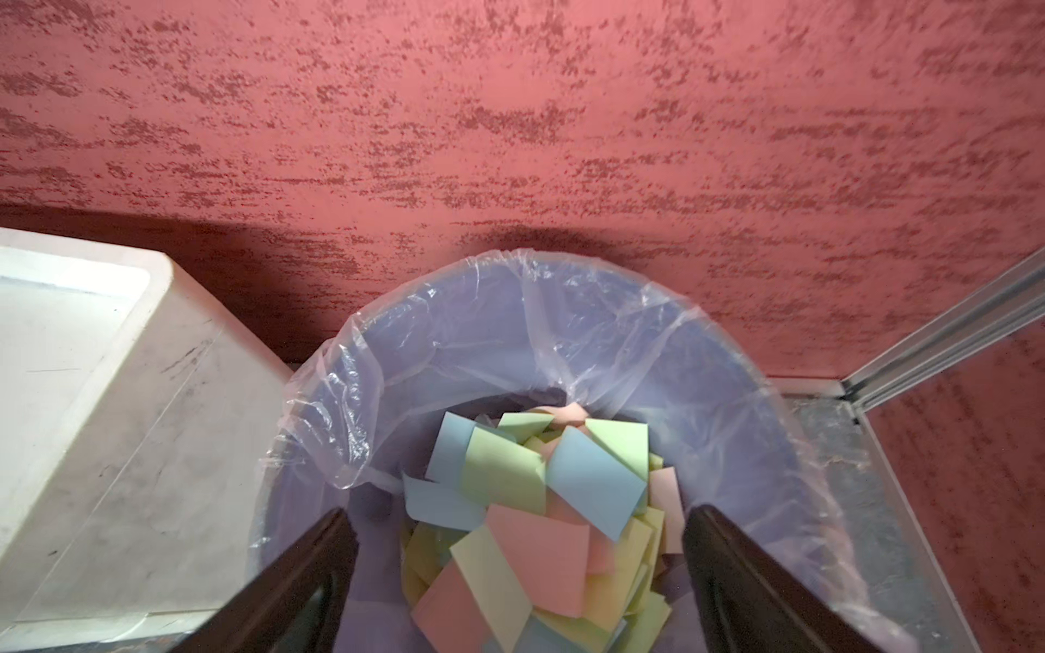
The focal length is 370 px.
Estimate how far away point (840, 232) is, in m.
0.30
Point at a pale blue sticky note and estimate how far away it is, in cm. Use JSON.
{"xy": [585, 477], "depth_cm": 28.0}
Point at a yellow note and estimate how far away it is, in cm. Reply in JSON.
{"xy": [607, 588], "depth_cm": 24.0}
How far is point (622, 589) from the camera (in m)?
0.24
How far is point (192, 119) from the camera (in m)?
0.26
